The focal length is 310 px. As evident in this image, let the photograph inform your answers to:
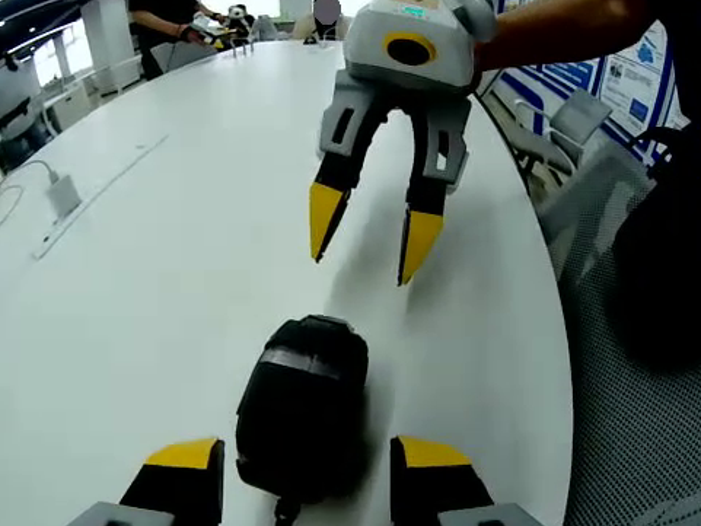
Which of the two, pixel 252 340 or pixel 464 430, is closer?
pixel 464 430

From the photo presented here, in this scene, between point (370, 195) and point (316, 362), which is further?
point (370, 195)

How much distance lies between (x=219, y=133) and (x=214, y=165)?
118 mm

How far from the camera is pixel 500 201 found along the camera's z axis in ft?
1.161

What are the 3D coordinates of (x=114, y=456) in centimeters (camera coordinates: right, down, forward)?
(-15.3, 12.4, 12.8)

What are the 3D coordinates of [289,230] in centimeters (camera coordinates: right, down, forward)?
(-5.6, -3.0, 28.1)

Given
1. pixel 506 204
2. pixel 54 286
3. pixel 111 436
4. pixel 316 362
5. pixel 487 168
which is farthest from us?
pixel 487 168

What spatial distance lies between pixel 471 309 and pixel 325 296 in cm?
11.9

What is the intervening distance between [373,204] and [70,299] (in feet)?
1.067

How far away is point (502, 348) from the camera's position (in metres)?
0.215

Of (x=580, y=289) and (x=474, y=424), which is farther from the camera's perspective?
(x=580, y=289)

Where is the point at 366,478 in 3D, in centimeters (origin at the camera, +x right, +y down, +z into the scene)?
(1.3, 12.4, 14.8)

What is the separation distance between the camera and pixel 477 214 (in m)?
0.327

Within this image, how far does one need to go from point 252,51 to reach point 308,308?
4.790 ft

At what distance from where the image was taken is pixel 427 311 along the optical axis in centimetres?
23.3

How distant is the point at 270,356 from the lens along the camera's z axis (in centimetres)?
10.8

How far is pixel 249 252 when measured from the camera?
0.850ft

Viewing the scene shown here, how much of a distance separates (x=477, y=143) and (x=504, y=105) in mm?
3799

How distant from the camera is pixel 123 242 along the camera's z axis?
26.0cm

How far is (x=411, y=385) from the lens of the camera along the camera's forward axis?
0.627ft

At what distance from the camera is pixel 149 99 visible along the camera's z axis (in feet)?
2.167

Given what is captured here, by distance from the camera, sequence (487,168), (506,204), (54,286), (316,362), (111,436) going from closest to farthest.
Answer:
(316,362) < (111,436) < (54,286) < (506,204) < (487,168)

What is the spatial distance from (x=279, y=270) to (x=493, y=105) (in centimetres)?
408.6
